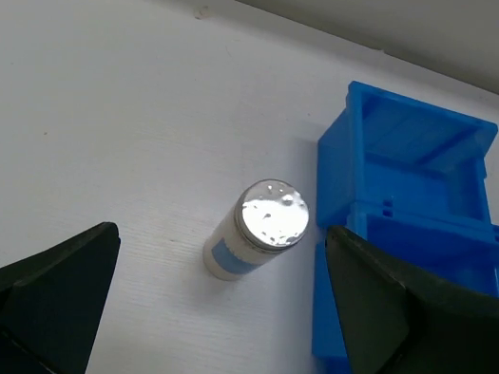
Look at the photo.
The true width of the cylinder at (x=266, y=222) is 5 centimeters.
Depth-wise, of the blue bin at (x=406, y=154) and the cylinder at (x=266, y=222), the nearer is the cylinder.
